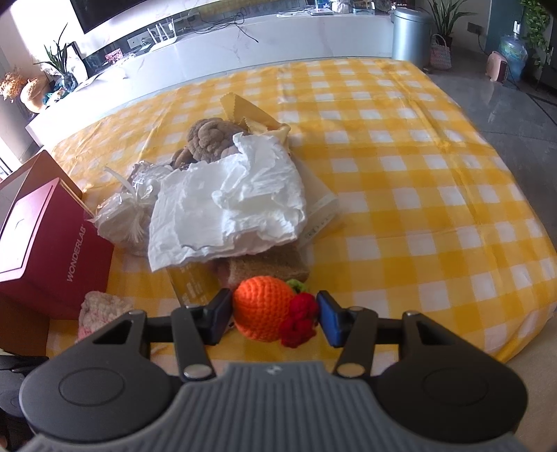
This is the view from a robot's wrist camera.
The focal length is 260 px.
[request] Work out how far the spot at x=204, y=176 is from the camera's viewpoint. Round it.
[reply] About 0.21 metres.
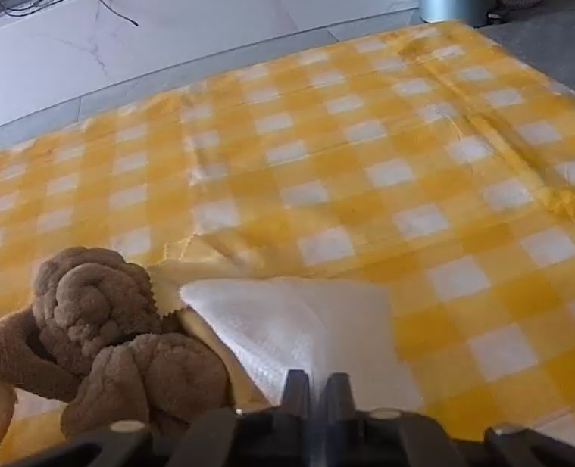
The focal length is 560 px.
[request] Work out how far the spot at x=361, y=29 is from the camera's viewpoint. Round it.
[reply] About 1.63 metres.
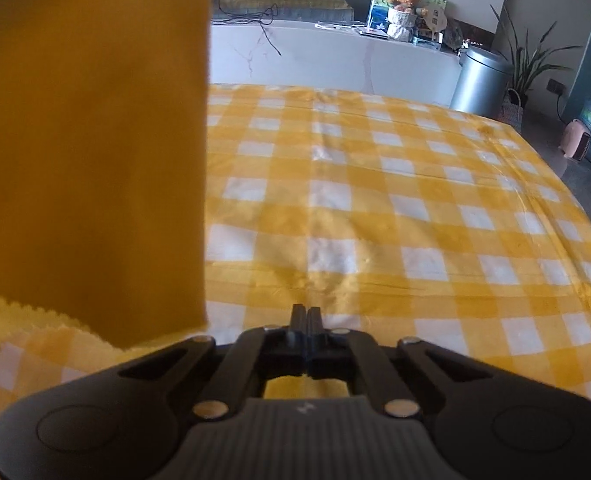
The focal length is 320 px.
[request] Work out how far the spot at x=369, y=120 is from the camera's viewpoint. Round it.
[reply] About 0.34 metres.
